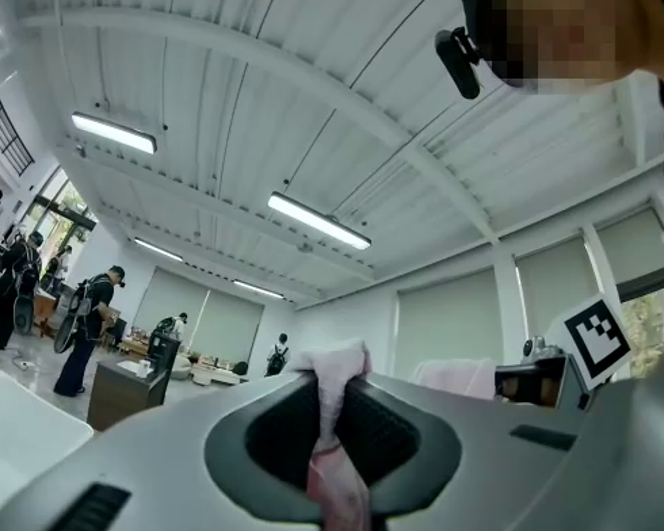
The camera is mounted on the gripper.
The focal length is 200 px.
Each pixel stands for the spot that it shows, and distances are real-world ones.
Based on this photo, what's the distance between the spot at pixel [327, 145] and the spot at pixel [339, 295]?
It comes to 3.21m.
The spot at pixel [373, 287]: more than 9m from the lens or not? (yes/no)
No.
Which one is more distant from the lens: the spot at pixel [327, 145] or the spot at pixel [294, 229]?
The spot at pixel [294, 229] sits farther back.
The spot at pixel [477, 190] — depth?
Depth: 1.74m.
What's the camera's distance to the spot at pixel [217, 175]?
It's 2.13m away.
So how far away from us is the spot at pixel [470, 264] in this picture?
It's about 2.36m away.
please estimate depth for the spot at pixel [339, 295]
Around 4.37m.
